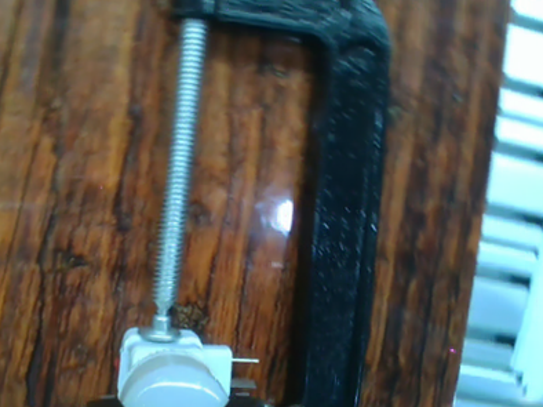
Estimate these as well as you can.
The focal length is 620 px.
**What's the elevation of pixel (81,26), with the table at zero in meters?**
0.000 m.

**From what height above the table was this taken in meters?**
0.358 m.

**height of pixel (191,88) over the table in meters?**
0.026 m.

